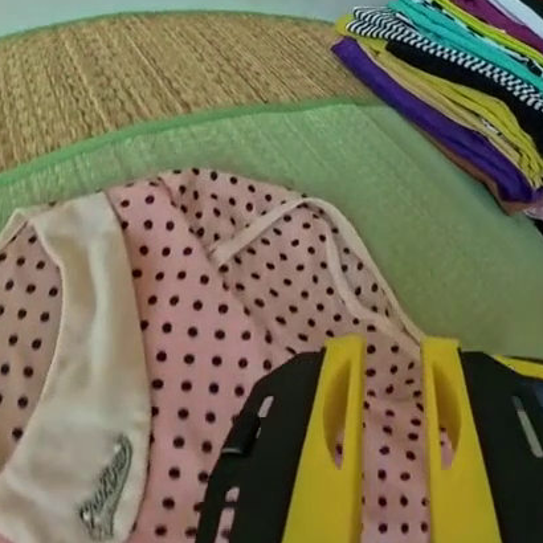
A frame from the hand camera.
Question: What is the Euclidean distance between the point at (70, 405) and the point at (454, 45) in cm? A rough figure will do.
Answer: around 75 centimetres

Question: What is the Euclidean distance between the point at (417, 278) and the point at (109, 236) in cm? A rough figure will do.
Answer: around 35 centimetres

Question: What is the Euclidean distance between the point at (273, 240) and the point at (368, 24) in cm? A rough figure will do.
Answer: around 54 centimetres

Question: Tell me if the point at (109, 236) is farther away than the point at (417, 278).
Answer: no

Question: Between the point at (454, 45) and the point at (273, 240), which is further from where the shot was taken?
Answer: the point at (454, 45)

